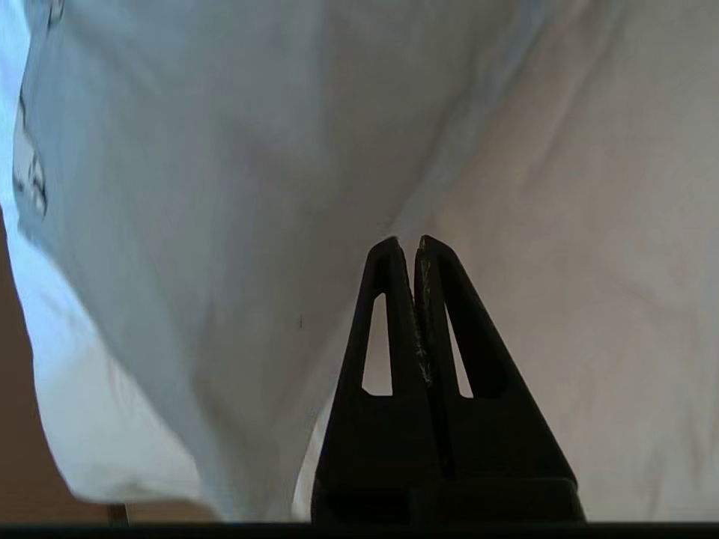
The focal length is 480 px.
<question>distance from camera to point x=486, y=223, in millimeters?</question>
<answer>311</answer>
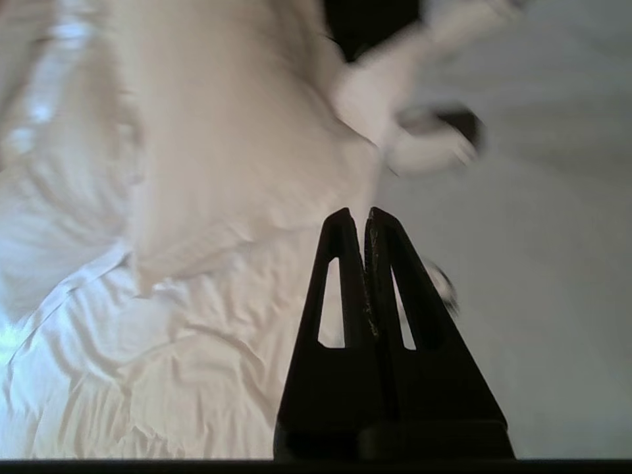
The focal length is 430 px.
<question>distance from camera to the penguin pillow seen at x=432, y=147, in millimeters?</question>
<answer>344</answer>
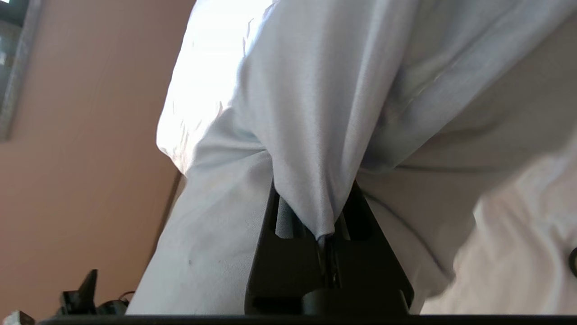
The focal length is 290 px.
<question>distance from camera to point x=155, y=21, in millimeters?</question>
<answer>1858</answer>
